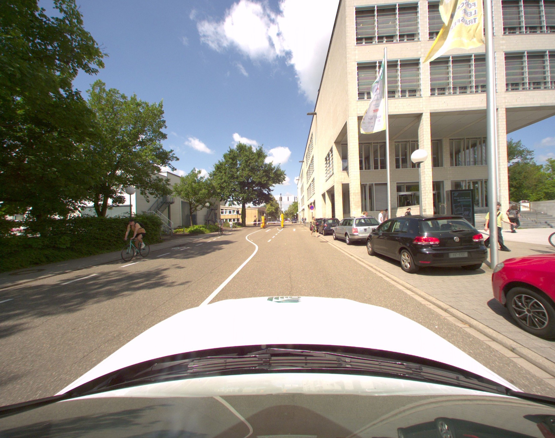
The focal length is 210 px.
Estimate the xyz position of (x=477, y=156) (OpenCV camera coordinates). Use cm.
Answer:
(2016, -622, 2134)

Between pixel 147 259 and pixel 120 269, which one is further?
pixel 147 259

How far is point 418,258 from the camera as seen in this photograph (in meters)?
5.01

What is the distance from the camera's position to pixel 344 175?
69.5 feet

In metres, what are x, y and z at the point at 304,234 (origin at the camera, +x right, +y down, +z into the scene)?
(2.18, 1.58, 19.28)

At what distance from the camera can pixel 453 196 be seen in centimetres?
1052

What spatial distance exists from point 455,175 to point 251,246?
21775 millimetres

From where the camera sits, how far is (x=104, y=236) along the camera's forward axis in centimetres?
1097

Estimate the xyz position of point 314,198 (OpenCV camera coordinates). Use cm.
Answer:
(621, -355, 3879)

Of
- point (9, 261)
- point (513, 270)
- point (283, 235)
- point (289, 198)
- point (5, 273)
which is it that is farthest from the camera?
point (289, 198)

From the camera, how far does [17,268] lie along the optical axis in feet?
24.6

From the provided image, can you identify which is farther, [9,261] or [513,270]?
[9,261]

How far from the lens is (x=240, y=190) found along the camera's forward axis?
46.7m

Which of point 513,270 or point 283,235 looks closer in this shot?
point 513,270

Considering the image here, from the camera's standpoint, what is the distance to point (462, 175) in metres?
20.7

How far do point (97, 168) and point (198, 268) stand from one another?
715 centimetres

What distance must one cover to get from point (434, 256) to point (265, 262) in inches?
192

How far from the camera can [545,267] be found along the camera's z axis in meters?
2.41

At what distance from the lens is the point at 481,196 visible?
2107 centimetres

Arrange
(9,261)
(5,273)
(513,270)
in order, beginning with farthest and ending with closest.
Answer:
1. (9,261)
2. (5,273)
3. (513,270)

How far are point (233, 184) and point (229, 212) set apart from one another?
22690 millimetres

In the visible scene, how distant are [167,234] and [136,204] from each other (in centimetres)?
480

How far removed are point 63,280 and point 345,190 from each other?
1004 inches
